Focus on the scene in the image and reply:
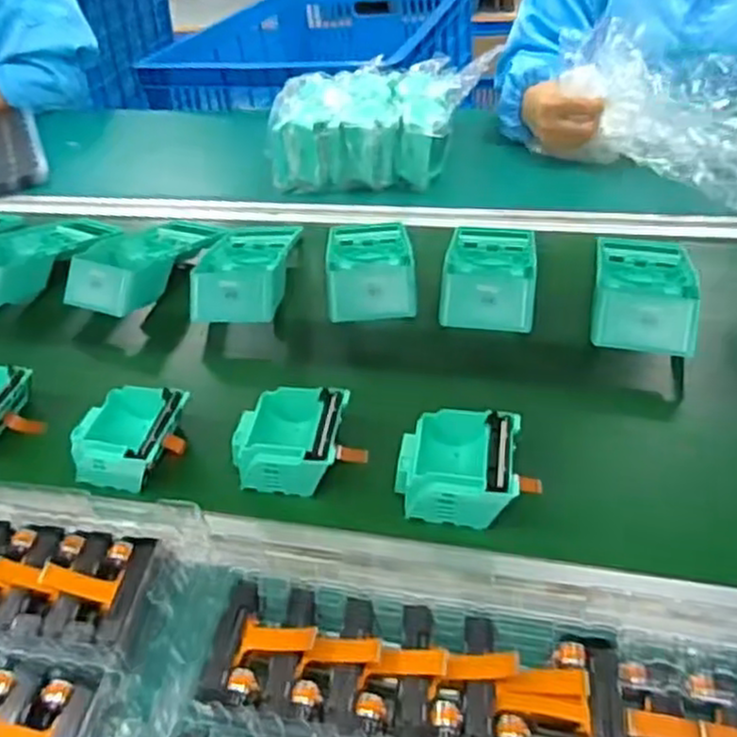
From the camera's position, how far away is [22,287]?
72.2cm

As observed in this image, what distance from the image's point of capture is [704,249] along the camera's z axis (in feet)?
3.27

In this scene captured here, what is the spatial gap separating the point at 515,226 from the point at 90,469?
515mm

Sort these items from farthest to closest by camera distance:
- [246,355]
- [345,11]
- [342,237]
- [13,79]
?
[345,11] → [13,79] → [342,237] → [246,355]

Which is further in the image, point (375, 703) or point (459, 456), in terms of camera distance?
point (459, 456)

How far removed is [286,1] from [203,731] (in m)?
1.73

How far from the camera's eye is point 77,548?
44.6 cm

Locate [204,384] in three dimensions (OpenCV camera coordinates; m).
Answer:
(-0.149, 0.013, 0.645)

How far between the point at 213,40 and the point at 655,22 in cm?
88.4

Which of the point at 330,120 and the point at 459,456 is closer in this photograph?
the point at 459,456

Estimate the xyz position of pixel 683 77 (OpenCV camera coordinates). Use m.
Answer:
(0.381, -0.354, 0.875)

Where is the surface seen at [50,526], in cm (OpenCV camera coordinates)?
(-20.5, 10.1, 46.3)

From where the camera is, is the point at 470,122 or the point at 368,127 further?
the point at 470,122

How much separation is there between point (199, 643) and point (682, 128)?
2.591 ft

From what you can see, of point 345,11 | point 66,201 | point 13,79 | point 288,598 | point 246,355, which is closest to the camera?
point 288,598

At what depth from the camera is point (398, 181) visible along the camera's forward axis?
87.7cm

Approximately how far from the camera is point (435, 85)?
91.6 cm

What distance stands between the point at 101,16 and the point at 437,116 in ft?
5.36

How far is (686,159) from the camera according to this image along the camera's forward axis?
843 millimetres

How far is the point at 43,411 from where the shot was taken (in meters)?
0.63

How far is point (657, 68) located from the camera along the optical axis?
2.922 ft

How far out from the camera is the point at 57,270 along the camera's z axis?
2.413ft

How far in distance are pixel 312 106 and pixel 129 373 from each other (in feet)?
1.34
